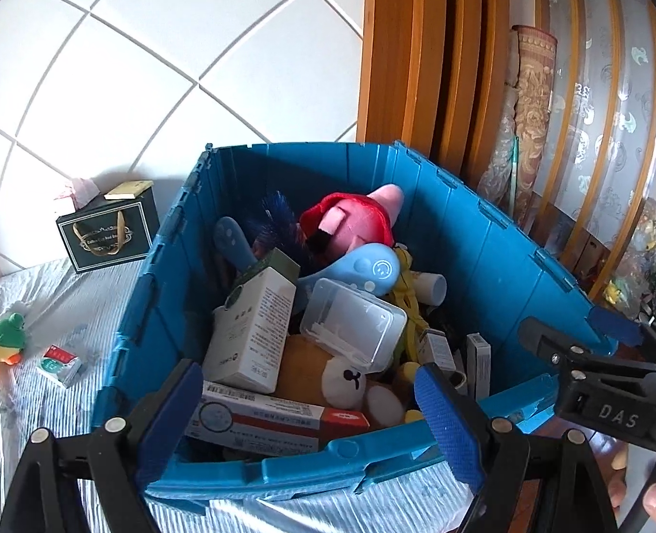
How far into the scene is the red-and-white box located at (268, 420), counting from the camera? 186 millimetres
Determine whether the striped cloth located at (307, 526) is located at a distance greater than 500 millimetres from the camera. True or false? false
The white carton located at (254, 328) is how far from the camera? 224 millimetres
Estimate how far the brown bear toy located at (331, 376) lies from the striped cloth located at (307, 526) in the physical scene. 250 millimetres
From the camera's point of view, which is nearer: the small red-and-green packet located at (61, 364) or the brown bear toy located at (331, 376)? the brown bear toy
